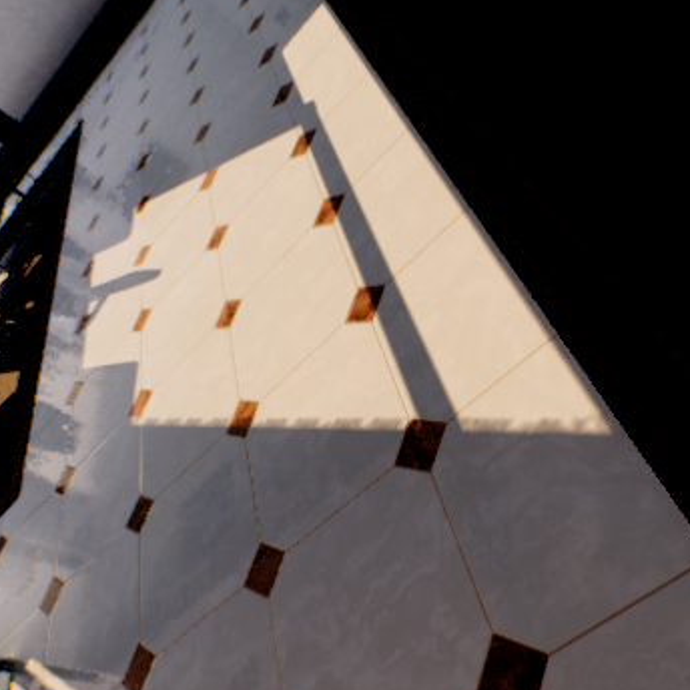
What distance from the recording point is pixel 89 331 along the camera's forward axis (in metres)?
4.84

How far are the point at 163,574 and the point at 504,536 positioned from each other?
65.0 inches

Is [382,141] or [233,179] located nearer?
[382,141]

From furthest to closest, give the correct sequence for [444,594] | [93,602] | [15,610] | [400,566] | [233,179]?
[233,179]
[15,610]
[93,602]
[400,566]
[444,594]

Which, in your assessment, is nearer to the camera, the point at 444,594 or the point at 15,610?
the point at 444,594

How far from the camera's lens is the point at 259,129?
168 inches

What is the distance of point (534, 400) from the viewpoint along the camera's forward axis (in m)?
1.75

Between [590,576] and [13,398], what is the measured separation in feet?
16.8

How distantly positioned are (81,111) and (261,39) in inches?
206

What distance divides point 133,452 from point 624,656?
274 cm

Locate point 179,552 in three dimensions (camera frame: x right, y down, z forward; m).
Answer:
(-0.67, 0.86, 2.69)

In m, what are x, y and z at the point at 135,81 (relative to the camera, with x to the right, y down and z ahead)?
(-2.29, -2.92, 7.72)

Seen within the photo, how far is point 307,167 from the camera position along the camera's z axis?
3506mm

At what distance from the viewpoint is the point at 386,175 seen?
2897 mm

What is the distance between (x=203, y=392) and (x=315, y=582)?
4.56 ft

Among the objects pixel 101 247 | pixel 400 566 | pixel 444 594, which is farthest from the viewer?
pixel 101 247

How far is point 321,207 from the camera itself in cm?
319

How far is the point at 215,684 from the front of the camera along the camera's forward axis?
7.06 ft

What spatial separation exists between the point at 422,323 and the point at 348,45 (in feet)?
7.63

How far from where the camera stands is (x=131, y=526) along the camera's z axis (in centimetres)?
308

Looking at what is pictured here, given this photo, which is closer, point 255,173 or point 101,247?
point 255,173

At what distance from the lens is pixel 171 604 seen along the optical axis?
2.55m

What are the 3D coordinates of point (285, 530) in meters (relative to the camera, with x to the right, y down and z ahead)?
(-0.20, 0.66, 2.26)
